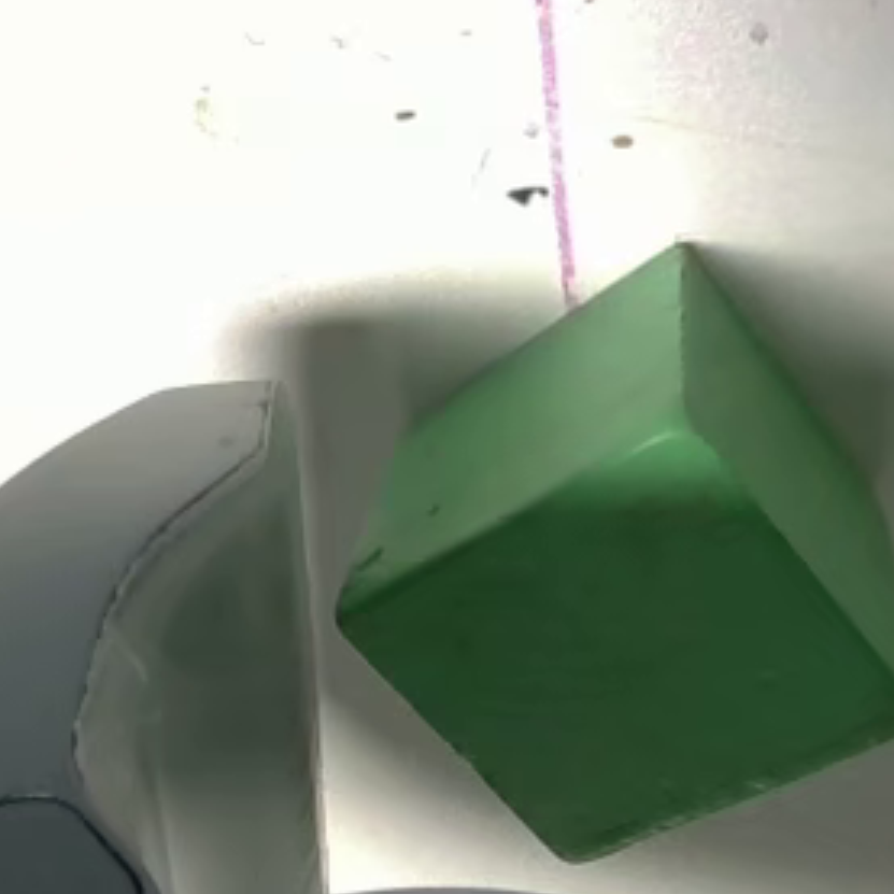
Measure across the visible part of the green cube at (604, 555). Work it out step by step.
Physical size ~ 5.3 cm
Opposite edges: (476, 382), (774, 784)
Size in pixels = sqrt((774 - 476)**2 + (784 - 382)**2) = 500 px
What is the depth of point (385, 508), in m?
0.136
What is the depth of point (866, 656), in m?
0.111
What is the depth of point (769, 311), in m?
0.136
